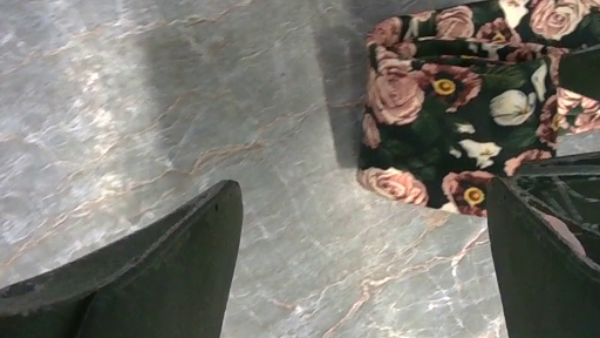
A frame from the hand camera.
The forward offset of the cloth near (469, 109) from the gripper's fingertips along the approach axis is 0.032 metres.
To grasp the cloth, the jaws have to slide right.
